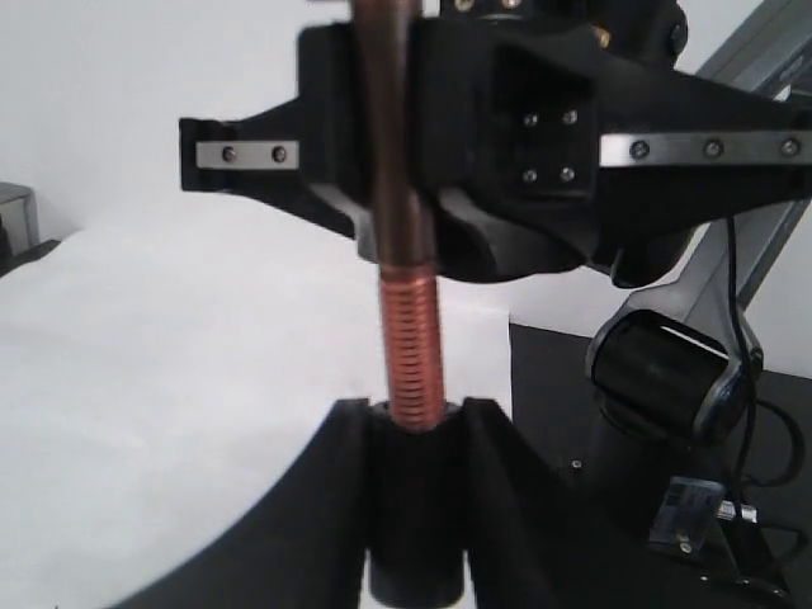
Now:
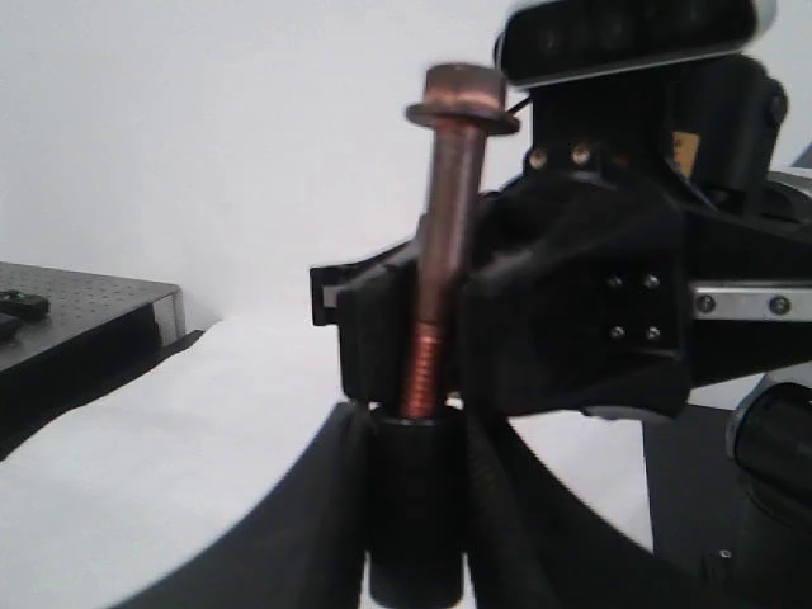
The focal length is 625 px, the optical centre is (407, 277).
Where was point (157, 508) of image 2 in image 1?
[5, 426]
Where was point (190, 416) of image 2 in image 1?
[45, 331]
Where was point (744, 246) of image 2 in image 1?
moved
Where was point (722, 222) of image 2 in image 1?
moved
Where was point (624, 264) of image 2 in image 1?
moved
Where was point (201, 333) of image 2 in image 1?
[56, 242]
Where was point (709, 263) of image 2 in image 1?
moved
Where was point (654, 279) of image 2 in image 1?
moved
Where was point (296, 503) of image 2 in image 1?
on the gripper
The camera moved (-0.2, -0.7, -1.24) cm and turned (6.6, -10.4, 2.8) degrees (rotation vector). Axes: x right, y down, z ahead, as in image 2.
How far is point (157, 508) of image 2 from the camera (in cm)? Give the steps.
Match in image 1: (5, 426)
Lens distortion: small
With the camera's turn undone = (5, 426) rotated by (-6.6, 10.4, -2.8) degrees = (148, 503)
Parallax in x = 148 - 157 = -9 px, too small to triangulate
Depth ≈ 52.9 cm
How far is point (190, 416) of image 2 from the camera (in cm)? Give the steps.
Match in image 1: (45, 331)
Lens distortion: small
With the camera's turn undone = (45, 331) rotated by (-6.6, 10.4, -2.8) degrees = (183, 411)
Parallax in x = 183 - 190 = -7 px, too small to triangulate
Depth ≈ 66.9 cm
